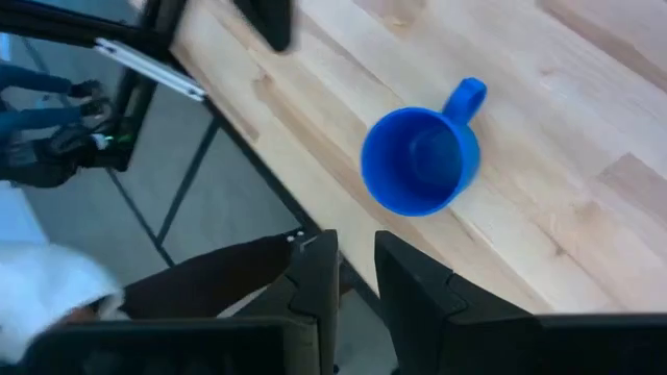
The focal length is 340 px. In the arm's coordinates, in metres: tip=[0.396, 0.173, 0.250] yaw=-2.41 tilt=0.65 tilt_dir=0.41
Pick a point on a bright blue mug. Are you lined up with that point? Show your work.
Bright blue mug: at (419, 161)
Spot straight below the gripper: (504, 170)
Gap right in the image: about -0.080 m
Gap up in the image: about 0.003 m
Image right, in the arm's axes = (cos(yaw), sin(yaw)) = (cos(-2.41), sin(-2.41)) = (-0.744, -0.668)
Image up, in the arm's axes = (-sin(yaw), cos(yaw)) = (0.668, -0.744)
Move = gap right * image right + gap up * image up = -0.080 * (-0.744, -0.668) + 0.003 * (0.668, -0.744) = (0.062, 0.051) m
New position = tip + move = (0.396, 0.173) + (0.062, 0.051) = (0.458, 0.224) m
Length of the move = sqrt(0.062^2 + 0.051^2) = 0.080 m
Lined up (within 0.02 m)? 0.080 >= 0.02, so no
